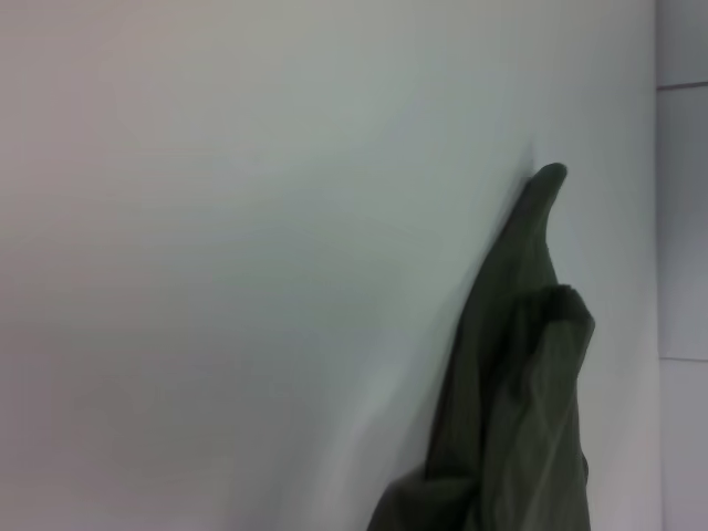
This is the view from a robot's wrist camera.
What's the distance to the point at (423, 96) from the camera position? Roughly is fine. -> 20 cm
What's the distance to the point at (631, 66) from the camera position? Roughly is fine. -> 64 cm
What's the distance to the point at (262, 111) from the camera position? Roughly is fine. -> 13 cm
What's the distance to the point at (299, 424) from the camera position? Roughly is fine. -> 15 cm
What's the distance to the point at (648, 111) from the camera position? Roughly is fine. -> 78 cm
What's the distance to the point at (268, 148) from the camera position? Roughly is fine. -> 13 cm
